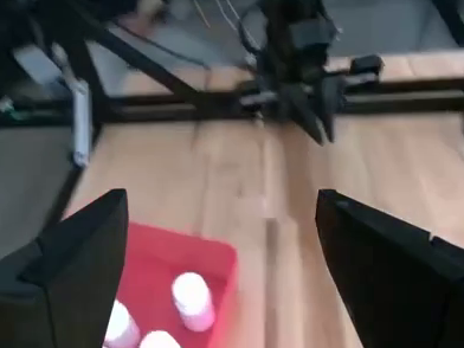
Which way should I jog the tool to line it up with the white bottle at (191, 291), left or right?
Left for the white bottle at (191, 291).

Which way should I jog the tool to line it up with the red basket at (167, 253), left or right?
Left for the red basket at (167, 253).

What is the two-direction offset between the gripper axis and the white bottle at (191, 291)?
Shift 11 mm left and 245 mm down.

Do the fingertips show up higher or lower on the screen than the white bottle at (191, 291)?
The fingertips are higher in the photo.

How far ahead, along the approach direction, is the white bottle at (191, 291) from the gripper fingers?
About 234 mm along the axis.

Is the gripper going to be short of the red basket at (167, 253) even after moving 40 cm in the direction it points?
no

